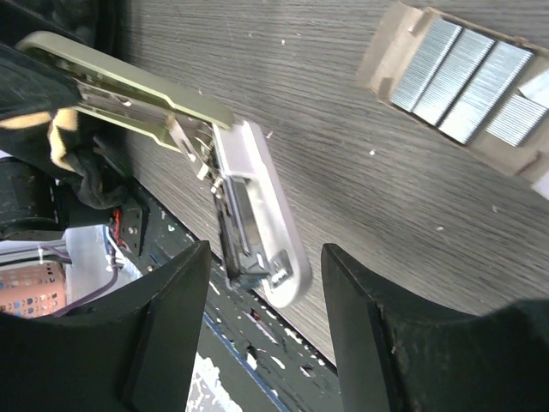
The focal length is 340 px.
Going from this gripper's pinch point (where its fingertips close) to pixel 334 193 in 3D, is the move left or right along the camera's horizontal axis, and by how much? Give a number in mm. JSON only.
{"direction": "right", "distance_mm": 39}

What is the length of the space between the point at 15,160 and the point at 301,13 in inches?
13.76

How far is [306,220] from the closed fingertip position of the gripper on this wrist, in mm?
67

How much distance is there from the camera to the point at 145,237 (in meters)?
0.398

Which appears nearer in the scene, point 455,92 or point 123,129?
point 455,92

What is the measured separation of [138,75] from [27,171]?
289 millimetres

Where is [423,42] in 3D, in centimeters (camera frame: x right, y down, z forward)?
(6.5, -7.0, 14.1)

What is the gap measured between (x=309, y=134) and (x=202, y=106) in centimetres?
6.6

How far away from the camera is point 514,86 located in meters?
0.120

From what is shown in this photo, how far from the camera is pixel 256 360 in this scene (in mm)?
263

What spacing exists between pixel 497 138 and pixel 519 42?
33 millimetres

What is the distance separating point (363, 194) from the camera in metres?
0.179

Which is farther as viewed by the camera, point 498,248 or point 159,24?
point 159,24

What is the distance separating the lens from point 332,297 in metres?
0.119

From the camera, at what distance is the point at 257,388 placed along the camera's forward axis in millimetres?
264

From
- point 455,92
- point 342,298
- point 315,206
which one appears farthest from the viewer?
point 315,206

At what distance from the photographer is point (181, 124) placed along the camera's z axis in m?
0.171

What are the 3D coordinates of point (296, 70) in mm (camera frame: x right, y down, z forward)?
(16, -84, 204)

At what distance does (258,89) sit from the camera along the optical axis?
9.09 inches

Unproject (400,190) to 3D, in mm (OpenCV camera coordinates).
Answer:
(63, -9, 163)

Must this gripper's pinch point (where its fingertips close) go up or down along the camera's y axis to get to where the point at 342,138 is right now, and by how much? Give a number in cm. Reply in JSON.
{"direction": "up", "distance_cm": 5.7}

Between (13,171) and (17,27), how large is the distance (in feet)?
0.877

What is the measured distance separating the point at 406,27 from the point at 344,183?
7.9 cm

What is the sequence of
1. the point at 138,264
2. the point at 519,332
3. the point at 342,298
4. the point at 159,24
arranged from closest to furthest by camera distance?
the point at 519,332, the point at 342,298, the point at 159,24, the point at 138,264

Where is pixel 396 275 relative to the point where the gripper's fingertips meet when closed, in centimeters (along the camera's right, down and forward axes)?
(6.6, 1.5, 2.0)

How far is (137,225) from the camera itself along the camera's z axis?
0.397m

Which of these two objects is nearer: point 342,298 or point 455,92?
point 342,298
